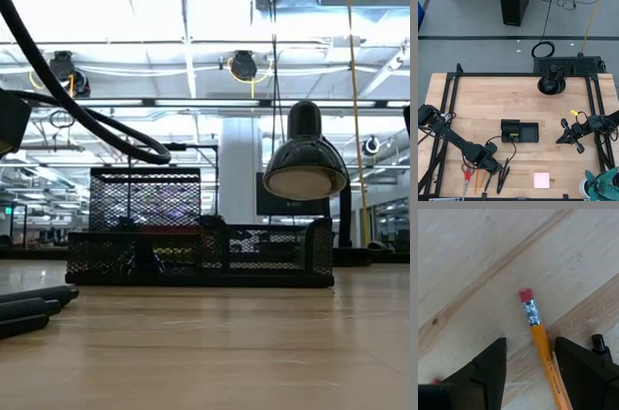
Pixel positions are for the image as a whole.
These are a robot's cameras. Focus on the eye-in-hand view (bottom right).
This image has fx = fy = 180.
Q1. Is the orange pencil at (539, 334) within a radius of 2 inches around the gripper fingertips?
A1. yep

